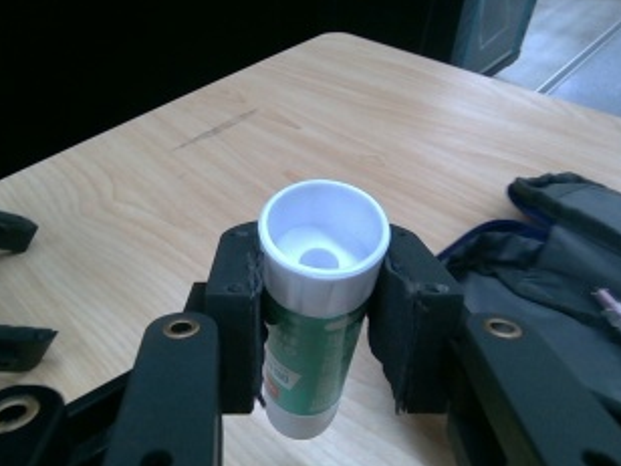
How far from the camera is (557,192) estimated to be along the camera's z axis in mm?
271

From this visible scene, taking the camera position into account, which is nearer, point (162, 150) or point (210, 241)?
point (210, 241)

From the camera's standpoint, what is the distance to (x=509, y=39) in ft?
5.444

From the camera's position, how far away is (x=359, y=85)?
43.4 cm

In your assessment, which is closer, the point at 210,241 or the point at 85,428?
the point at 85,428

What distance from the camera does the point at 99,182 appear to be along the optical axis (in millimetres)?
324

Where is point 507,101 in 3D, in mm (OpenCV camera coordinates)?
(177, -119, 408)

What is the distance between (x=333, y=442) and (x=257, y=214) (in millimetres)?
156

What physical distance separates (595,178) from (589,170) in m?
0.010

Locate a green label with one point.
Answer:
(311, 347)

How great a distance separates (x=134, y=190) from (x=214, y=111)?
0.121 metres

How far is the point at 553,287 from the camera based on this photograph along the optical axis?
0.243m

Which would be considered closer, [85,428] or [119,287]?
[85,428]

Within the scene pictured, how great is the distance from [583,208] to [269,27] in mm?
1138

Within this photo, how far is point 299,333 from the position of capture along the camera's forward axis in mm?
83

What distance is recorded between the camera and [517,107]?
15.85 inches

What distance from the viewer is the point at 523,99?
0.412 metres

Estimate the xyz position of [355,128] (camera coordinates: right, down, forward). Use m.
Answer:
(0.038, -0.090, 0.378)
